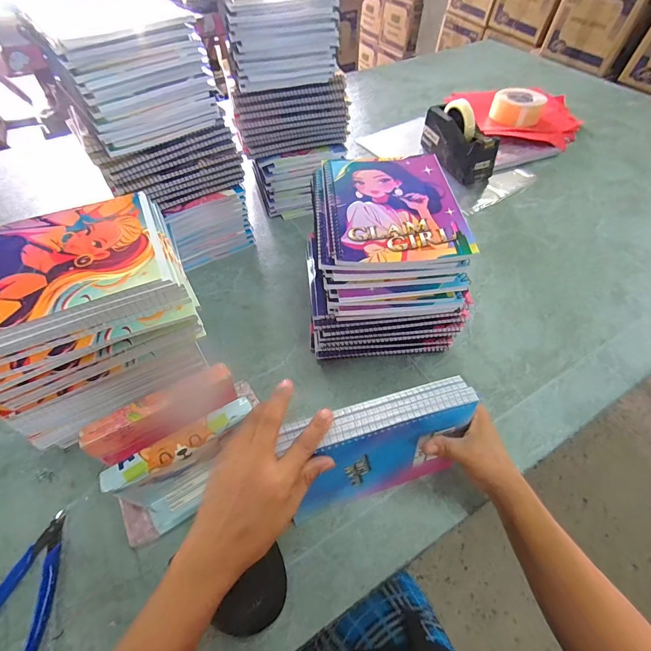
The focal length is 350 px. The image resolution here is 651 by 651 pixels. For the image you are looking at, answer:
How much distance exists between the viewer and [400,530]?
389 mm

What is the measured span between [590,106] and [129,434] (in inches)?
58.84

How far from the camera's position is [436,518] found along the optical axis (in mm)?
397

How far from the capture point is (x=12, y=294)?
0.991 ft

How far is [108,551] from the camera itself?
0.383 meters

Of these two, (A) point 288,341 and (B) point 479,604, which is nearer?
(A) point 288,341

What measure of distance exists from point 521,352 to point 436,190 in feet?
0.935

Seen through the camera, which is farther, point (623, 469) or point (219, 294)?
point (623, 469)

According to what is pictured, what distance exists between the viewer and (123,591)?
362mm

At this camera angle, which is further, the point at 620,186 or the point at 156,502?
the point at 620,186

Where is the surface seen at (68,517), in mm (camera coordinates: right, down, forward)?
(-297, 223, 400)

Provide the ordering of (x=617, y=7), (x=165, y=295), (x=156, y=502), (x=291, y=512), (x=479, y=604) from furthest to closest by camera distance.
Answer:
(x=617, y=7)
(x=479, y=604)
(x=156, y=502)
(x=165, y=295)
(x=291, y=512)

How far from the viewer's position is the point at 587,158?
86.2 centimetres

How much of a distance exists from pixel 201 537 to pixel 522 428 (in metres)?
0.408

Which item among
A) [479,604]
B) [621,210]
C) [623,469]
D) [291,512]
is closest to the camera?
[291,512]

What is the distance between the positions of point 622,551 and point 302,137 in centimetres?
162.5

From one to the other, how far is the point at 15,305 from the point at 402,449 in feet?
1.287

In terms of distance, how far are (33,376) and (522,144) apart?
1.071 meters

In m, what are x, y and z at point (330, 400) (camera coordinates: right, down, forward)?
(0.007, 0.105, 0.483)

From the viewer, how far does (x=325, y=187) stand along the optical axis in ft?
1.419

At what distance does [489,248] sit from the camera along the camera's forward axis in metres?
0.669

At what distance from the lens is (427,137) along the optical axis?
86.4 centimetres

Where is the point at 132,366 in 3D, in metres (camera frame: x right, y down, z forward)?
(-0.219, 0.047, 0.392)
